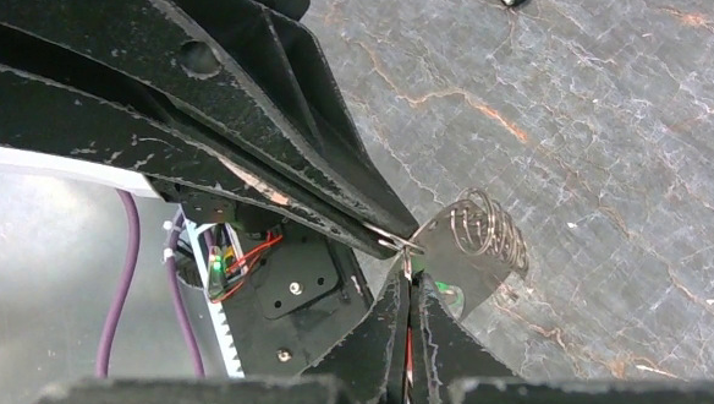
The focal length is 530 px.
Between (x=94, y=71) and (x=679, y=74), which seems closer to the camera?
(x=94, y=71)

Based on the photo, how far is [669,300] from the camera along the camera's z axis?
1.107 feet

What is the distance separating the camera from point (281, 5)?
17.2 centimetres

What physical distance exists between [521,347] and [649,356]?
0.280 ft

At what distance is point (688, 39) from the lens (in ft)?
1.303

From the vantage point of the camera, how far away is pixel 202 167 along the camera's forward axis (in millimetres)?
141

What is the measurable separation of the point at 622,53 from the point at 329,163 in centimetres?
36.4

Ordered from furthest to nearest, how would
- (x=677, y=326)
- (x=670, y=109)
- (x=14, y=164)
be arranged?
(x=670, y=109) > (x=14, y=164) > (x=677, y=326)

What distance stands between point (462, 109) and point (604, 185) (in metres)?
0.134

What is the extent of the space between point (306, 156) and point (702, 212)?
33.1 centimetres

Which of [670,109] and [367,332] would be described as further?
[670,109]

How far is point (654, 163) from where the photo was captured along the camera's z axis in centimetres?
37.3

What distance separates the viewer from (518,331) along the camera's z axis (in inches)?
14.42

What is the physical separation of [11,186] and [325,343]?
40.3 cm

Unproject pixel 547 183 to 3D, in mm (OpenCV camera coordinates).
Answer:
(148, -15, 398)

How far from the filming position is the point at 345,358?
85mm

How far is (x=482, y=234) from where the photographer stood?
0.580 ft

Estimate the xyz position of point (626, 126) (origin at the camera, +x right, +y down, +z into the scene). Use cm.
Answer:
(20.9, -5.9, 39.1)

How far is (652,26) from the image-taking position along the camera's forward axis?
0.412 m

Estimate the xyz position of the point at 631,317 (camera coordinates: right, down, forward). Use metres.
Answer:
(0.189, 0.080, 0.342)

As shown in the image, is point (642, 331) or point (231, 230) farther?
point (231, 230)

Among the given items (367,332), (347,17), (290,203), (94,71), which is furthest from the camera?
(347,17)

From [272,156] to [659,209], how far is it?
1.069 feet
